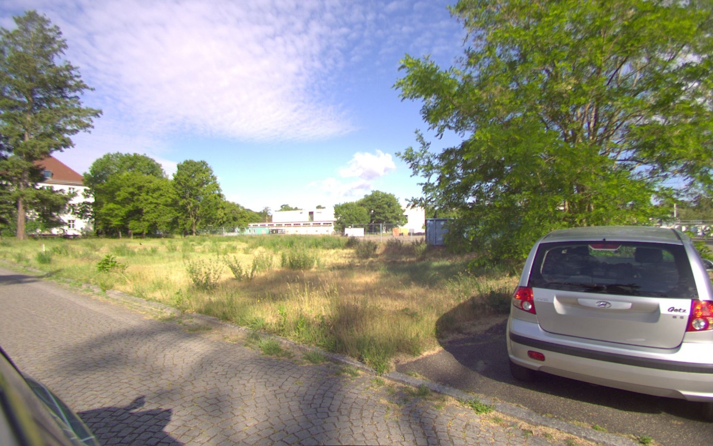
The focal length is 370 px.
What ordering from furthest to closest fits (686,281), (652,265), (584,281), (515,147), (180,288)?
(180,288)
(515,147)
(652,265)
(584,281)
(686,281)

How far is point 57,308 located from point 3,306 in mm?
1204

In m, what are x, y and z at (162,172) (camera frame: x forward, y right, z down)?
(79.52, -40.49, -10.29)

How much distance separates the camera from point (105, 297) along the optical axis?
895 centimetres

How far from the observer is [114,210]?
5946 cm

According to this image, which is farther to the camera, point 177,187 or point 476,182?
point 177,187

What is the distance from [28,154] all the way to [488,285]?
57.2m

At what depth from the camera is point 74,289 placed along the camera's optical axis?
33.8 feet

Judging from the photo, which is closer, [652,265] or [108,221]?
[652,265]

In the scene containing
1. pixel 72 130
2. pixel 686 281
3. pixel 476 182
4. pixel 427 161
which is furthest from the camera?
pixel 72 130

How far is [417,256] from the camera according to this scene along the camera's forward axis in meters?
16.5

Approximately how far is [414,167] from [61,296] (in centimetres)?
974

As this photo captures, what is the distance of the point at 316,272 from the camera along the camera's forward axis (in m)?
12.0

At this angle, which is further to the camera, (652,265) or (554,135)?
(554,135)

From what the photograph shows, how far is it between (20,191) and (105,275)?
46159mm

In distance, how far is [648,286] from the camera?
294 centimetres

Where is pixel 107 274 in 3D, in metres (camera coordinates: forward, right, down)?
(11.36, -7.48, 1.57)

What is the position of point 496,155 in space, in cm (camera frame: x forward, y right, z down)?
(748, 294, -129)

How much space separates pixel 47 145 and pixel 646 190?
6000cm

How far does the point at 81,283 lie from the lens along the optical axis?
10907mm

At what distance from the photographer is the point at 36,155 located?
1786 inches

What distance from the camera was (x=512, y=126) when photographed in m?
6.53

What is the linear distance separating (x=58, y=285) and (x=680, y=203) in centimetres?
1586
